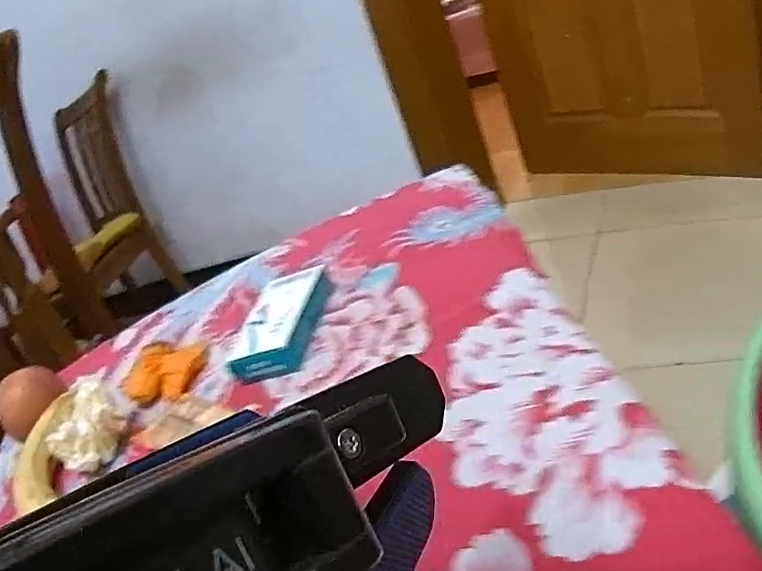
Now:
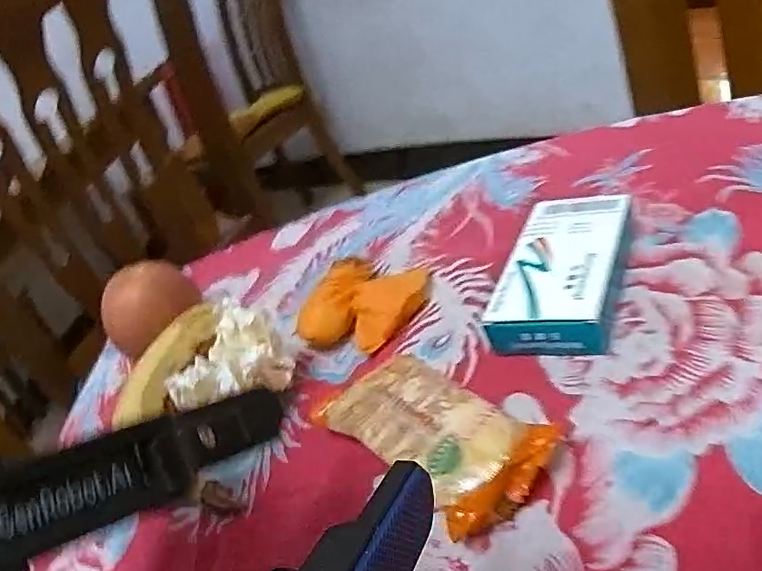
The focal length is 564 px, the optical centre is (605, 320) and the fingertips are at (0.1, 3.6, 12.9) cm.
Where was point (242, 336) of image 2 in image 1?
[91, 399]
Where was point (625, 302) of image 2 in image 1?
[315, 337]
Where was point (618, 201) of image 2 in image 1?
[315, 270]
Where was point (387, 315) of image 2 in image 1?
[180, 373]
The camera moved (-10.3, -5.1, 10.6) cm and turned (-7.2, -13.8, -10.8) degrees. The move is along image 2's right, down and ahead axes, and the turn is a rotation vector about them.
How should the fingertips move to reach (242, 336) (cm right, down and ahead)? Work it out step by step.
In image 1: (91, 399)
Lens distortion: too large to triangulate
Depth ≈ 22.5 cm
Right of the camera ≈ -17.1 cm
Down from the camera ≈ 0.7 cm
Offset = (right, down, depth) − fingertips = (-17.1, 0.7, 22.5) − (0.1, 3.6, 12.9) = (-17.2, -2.9, 9.6) cm
Between the fingers? no
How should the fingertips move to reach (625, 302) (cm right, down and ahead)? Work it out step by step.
In image 1: (315, 337)
Lens distortion: too large to triangulate
Depth ≈ 24.1 cm
Right of the camera = (x − centre x) × depth ÷ focal length = (625 − 605) × 24.1 ÷ 564 = 0.9 cm
Down from the camera = (y − centre y) × depth ÷ focal length = (302 − 320) × 24.1 ÷ 564 = -0.8 cm
Offset = (right, down, depth) − fingertips = (0.9, -0.8, 24.1) − (0.1, 3.6, 12.9) = (0.8, -4.4, 11.2) cm
Between the fingers? no
